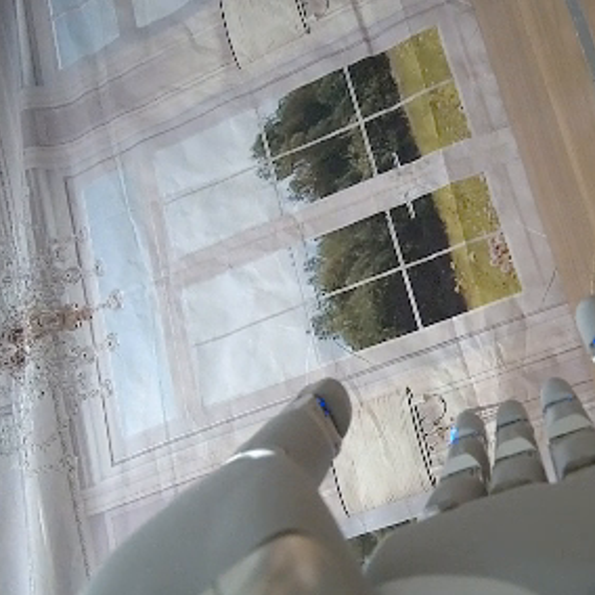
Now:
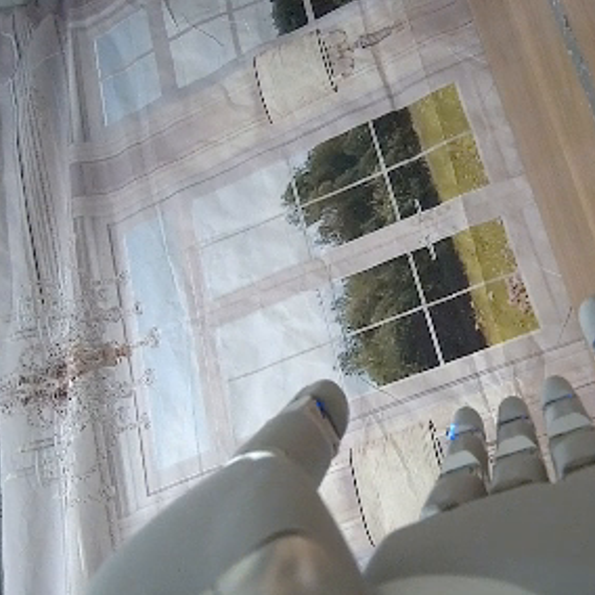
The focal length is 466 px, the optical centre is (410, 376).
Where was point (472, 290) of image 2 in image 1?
[452, 250]
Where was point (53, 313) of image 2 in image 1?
[7, 273]
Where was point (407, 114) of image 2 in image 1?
[385, 59]
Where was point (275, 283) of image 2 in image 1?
[244, 242]
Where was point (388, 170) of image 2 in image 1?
[365, 121]
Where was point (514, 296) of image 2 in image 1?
[496, 257]
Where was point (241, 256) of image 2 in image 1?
[208, 213]
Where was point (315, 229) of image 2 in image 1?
[287, 184]
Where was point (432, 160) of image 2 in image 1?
[412, 110]
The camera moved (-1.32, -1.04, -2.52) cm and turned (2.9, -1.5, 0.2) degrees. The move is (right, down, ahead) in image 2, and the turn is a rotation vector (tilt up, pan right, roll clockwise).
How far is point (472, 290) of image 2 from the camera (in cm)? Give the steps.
Same point in image 1: (452, 250)
Lens distortion: small, but non-square pixels can throw off triangulation
Depth by eye: about 59.1 cm
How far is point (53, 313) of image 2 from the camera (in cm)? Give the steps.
Same point in image 1: (7, 273)
Lens distortion: small, but non-square pixels can throw off triangulation
Depth by eye: about 71.6 cm
